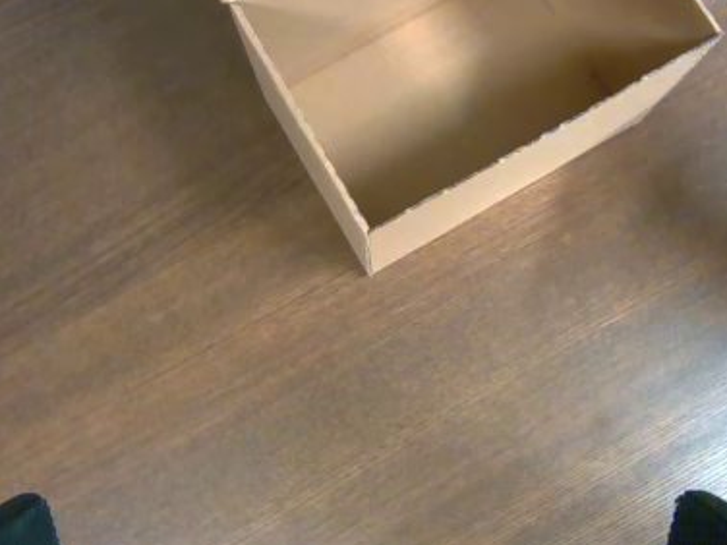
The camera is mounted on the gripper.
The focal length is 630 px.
distance from camera to the point at (695, 229): 38.0 centimetres
camera range to the point at (180, 404): 37.2 centimetres
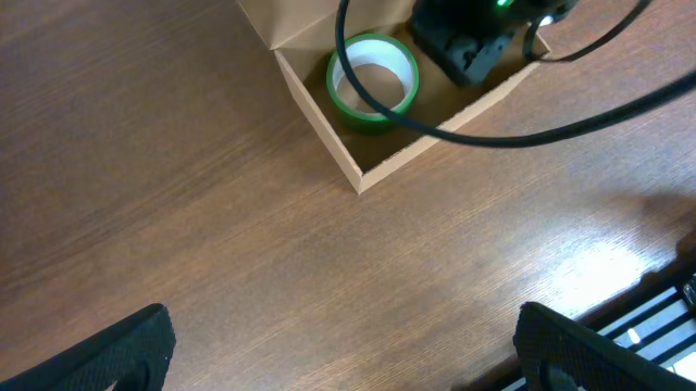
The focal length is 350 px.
distance from camera to the point at (422, 239): 37.3 centimetres
camera range to the point at (135, 262): 37.6 centimetres
